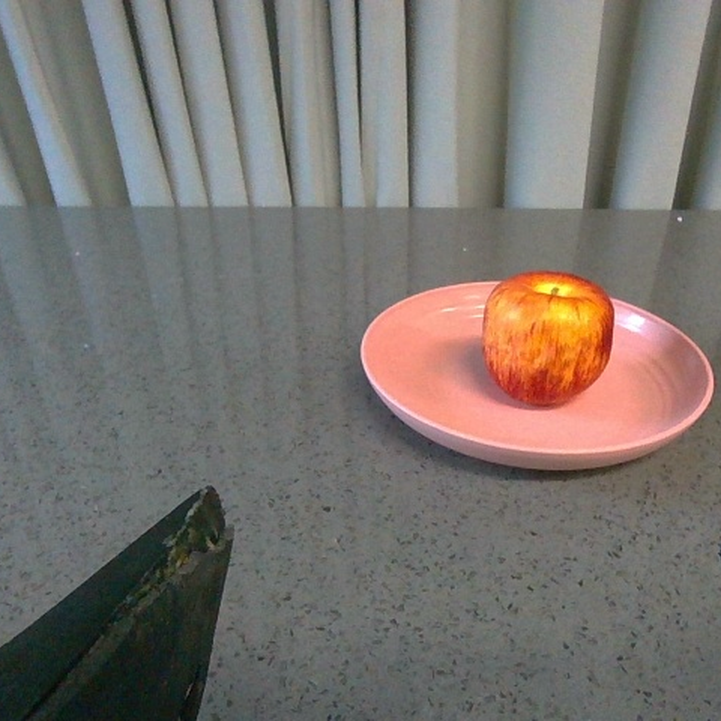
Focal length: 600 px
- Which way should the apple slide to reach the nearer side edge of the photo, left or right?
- Right.
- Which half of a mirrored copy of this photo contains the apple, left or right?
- Left.
